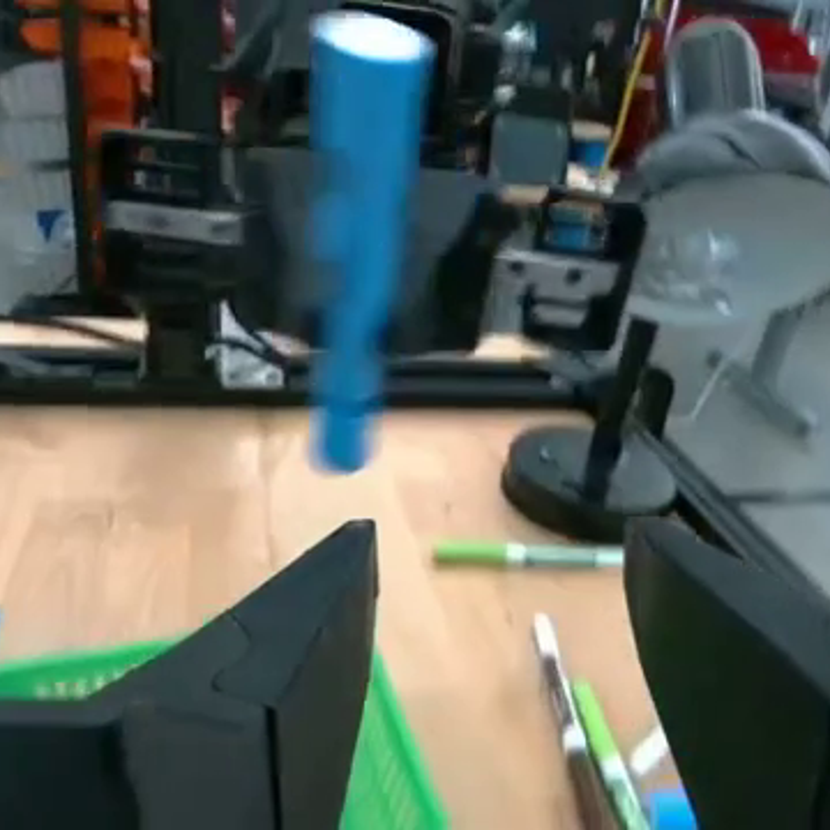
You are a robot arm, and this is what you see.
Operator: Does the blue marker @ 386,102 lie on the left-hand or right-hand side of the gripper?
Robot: Left.
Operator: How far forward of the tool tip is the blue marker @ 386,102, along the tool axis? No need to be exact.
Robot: 8 centimeters.
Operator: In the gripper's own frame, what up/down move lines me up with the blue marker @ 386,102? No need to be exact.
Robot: Up by 6 centimeters.
